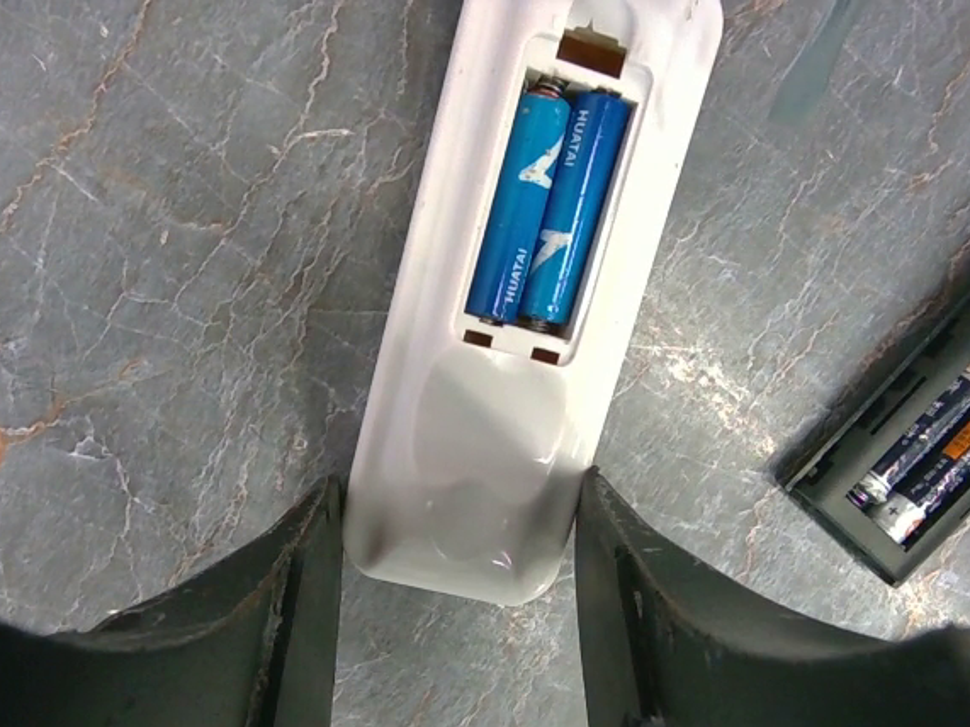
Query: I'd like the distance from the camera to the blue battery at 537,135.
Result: 12.2cm
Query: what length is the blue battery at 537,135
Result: 4.5cm
